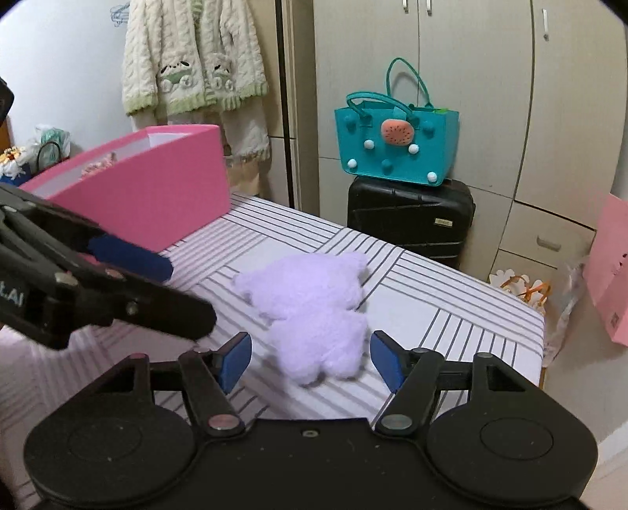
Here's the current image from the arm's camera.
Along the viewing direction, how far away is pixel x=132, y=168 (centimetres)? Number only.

22

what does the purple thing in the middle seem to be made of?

Soft, fluffy plush fabric

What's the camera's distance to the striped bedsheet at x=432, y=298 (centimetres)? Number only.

22

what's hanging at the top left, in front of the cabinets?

It's a cream knitted cardigan with green trim.

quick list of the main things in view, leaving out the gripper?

Fuzzy purple toy, striped table, pink box, teal bag, black case, cardigan, cabinets, pink bag

